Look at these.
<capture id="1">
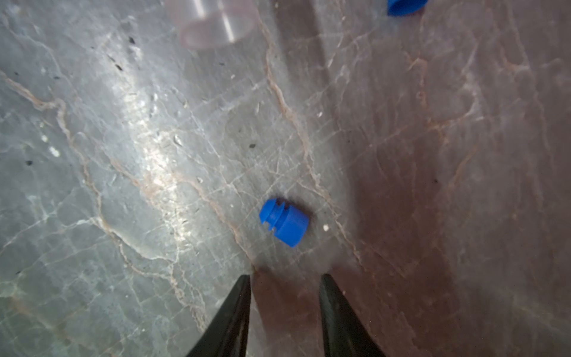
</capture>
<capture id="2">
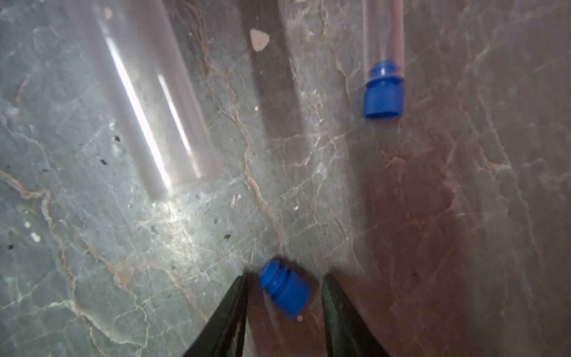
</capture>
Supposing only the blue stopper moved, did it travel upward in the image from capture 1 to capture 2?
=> No
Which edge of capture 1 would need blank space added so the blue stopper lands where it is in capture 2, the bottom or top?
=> Top
